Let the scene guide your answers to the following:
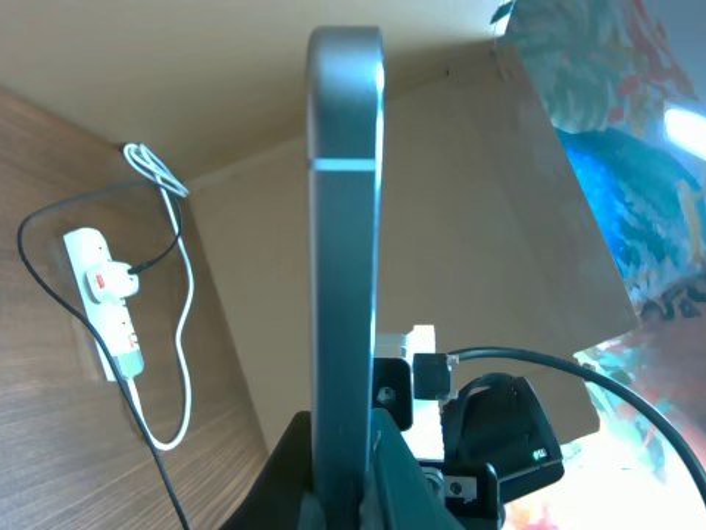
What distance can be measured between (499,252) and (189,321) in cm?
60.3

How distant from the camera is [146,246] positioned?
0.802 m

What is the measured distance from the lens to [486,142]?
0.962 meters

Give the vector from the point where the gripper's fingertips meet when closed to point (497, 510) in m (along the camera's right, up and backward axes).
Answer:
(0.075, -0.087, -0.140)

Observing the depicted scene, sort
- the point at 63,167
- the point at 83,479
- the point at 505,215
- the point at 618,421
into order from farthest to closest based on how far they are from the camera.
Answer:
1. the point at 618,421
2. the point at 505,215
3. the point at 63,167
4. the point at 83,479

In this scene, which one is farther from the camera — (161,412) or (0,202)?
(161,412)

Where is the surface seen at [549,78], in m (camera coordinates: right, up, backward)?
(0.978, 0.927, -2.384)

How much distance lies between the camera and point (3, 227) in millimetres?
516

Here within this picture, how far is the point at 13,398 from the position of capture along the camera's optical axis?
17.86 inches

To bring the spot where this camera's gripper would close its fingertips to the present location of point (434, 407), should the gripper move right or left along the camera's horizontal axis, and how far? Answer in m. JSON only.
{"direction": "right", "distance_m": 0.044}

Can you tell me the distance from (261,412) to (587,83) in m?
2.247

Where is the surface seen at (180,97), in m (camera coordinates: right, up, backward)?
(-0.278, 0.269, -0.759)

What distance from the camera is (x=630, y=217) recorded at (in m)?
2.268

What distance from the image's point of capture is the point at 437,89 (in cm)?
98.2

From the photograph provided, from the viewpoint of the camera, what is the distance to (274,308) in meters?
1.012

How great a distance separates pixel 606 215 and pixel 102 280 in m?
2.298

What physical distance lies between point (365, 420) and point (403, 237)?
2.986ft

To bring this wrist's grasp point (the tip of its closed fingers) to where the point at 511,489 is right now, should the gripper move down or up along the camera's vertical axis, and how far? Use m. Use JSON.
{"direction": "down", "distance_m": 0.102}

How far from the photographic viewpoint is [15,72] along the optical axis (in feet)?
1.899

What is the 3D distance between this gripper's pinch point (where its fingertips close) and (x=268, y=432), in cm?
99.0

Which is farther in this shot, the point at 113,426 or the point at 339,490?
the point at 113,426

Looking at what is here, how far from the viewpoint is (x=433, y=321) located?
3.116ft

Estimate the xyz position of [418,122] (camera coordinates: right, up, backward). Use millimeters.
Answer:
(134, 291, -982)

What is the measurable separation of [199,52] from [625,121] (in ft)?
7.434

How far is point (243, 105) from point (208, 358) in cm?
46.7

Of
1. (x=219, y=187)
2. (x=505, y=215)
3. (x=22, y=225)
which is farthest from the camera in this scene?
(x=219, y=187)

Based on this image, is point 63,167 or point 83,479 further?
point 63,167
